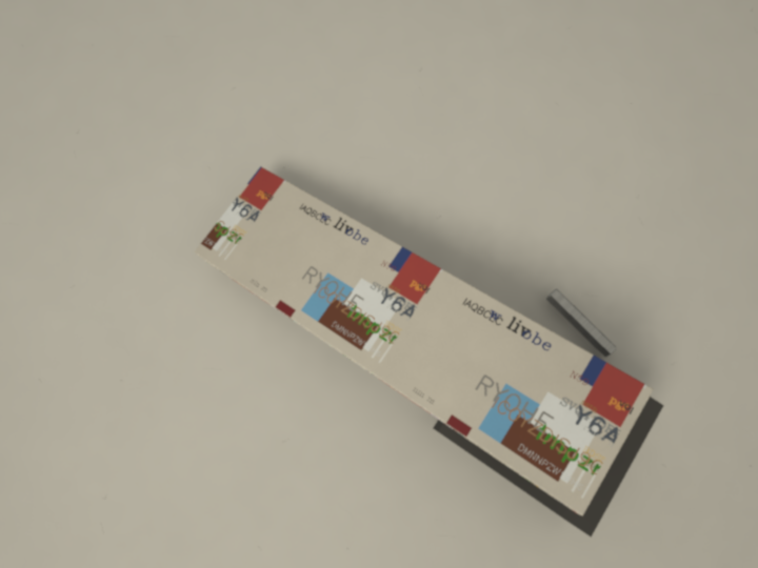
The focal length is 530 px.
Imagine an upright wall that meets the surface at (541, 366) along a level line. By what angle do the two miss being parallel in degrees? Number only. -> 78
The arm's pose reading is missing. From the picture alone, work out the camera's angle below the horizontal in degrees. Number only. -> 77
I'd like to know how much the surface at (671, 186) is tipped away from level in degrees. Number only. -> 0
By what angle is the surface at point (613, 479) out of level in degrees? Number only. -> 0
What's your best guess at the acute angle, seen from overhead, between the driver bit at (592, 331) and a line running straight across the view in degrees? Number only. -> 47
